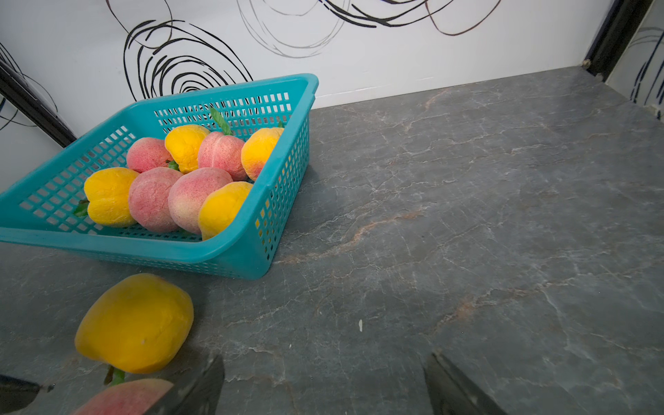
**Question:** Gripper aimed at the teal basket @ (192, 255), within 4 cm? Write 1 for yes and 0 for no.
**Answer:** 0

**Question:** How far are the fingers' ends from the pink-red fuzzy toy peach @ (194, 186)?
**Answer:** approximately 23.1 cm

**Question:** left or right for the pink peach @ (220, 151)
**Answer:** left

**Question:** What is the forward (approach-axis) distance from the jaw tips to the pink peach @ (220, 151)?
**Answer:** approximately 24.3 cm

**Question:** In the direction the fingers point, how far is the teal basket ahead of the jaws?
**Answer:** approximately 5.6 cm

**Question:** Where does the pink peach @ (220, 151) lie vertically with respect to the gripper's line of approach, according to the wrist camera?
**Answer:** up: 1.1 cm

